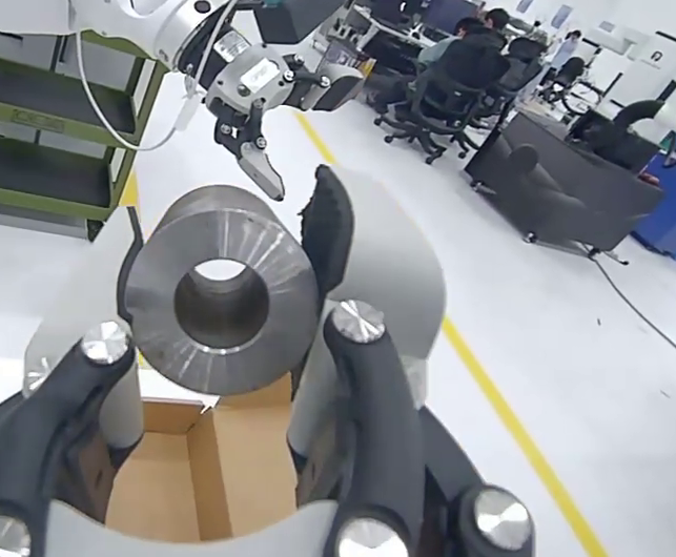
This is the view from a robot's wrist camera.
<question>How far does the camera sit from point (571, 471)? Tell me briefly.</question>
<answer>210 cm, roughly.</answer>
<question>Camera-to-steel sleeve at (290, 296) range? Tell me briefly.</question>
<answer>Roughly 11 cm from the viewpoint.</answer>
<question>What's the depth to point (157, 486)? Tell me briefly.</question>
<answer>Maybe 60 cm.</answer>
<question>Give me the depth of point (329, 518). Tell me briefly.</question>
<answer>Approximately 7 cm.</answer>
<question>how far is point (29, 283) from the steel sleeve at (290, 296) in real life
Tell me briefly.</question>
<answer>It's about 157 cm.</answer>
